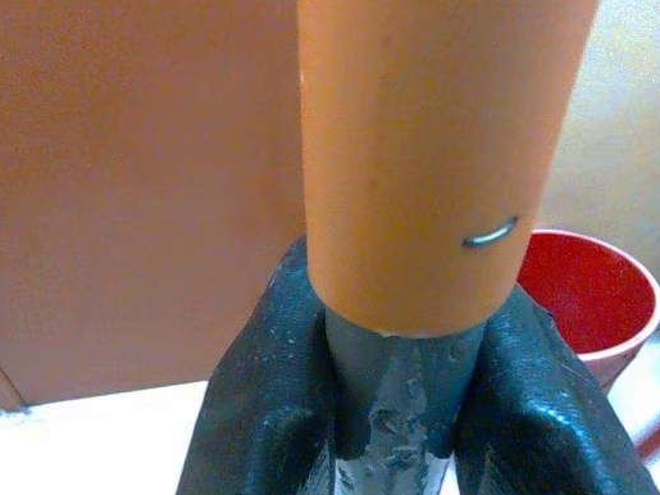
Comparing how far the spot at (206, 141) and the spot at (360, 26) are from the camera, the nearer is the spot at (360, 26).
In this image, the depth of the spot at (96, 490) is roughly 831 mm.
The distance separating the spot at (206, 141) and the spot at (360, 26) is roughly 685 mm.
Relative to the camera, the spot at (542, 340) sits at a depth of 65 mm.
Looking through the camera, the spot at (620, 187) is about 828 mm away.
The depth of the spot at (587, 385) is 61 mm.
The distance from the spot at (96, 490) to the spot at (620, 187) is 964 mm.
